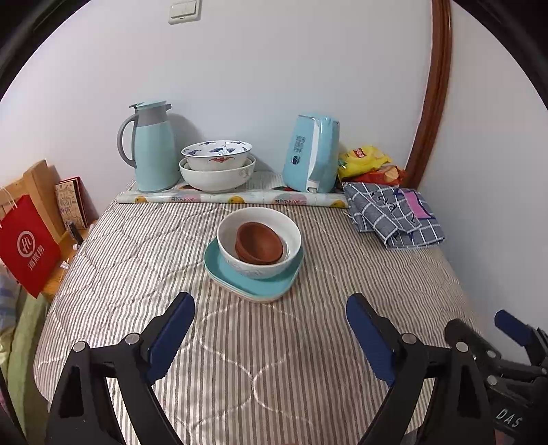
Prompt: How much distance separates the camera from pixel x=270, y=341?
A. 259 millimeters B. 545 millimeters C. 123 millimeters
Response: A. 259 millimeters

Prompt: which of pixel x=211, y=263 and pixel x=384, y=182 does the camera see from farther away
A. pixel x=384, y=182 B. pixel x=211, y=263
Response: A. pixel x=384, y=182

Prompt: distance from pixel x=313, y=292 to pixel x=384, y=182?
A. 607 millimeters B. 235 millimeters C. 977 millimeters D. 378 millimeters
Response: D. 378 millimeters

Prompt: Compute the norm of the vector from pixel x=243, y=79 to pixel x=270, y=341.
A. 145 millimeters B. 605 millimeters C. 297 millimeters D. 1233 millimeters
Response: B. 605 millimeters

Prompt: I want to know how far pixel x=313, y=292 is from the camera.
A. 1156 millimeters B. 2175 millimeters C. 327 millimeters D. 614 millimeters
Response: C. 327 millimeters

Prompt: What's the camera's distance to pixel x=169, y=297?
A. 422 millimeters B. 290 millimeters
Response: B. 290 millimeters

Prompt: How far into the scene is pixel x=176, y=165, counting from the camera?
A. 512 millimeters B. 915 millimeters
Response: A. 512 millimeters

